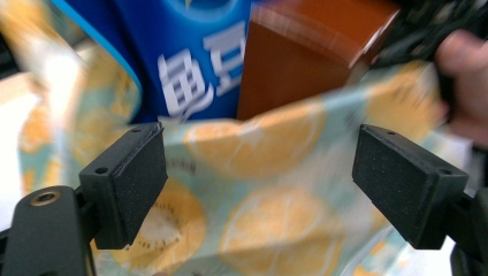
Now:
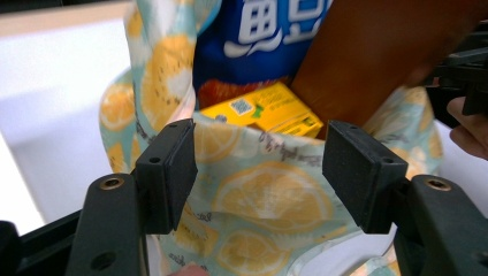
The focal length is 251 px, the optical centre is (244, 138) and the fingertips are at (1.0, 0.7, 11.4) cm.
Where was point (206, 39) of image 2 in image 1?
[140, 117]
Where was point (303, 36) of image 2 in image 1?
[235, 81]
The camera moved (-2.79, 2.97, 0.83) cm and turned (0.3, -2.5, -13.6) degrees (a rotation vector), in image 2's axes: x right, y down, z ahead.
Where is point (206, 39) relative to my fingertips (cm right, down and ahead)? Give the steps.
Match in image 1: (140, 117)
Lens distortion: small
Without the rotation = (140, 117) rotated by (-0.3, 2.5, 13.6) degrees = (160, 96)
Disparity in y = 96 - 39 = 57 px
Pixels from centre = 96 - 138 = -42 px
Depth = (focal length * move down - pixels from centre * move ahead) / disparity = (251 * 2.97 - (-42) * 0.83) / 57 = (745.47 - (-34.86)) / 57 = 780.33 / 57 = 13.7 cm
Right of the camera = (x - centre x) * depth / focal length = (206 - 244) * 13.7 / 251 = -2.1 cm
Down from the camera = (y - centre y) * depth / focal length = (39 - 138) * 13.7 / 251 = -5.4 cm
From the fingertips = (right, down, depth) - fingertips = (-2.1, -5.4, 13.7) - (1.0, 0.7, 11.4) = (-3.1, -6.1, 2.3) cm
Would the fingertips close on that exact spot? no
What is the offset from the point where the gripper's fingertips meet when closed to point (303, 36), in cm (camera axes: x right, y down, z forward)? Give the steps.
Match in image 1: (235, 81)
Lens distortion: small
Without the rotation = (235, 81) rotated by (-0.3, 2.5, 13.6) degrees = (259, 83)
Disparity in y = 83 - 36 = 47 px
Pixels from centre = 83 - 138 = -55 px
Depth = (focal length * move down - pixels from centre * move ahead) / disparity = (251 * 2.97 - (-55) * 0.83) / 47 = (745.47 - (-45.65)) / 47 = 791.12 / 47 = 16.8 cm
Right of the camera = (x - centre x) * depth / focal length = (303 - 244) * 16.8 / 251 = 3.9 cm
Down from the camera = (y - centre y) * depth / focal length = (36 - 138) * 16.8 / 251 = -6.8 cm
From the fingertips = (right, down, depth) - fingertips = (3.9, -6.8, 16.8) - (1.0, 0.7, 11.4) = (2.9, -7.5, 5.4) cm
Would the fingertips close on that exact spot? no
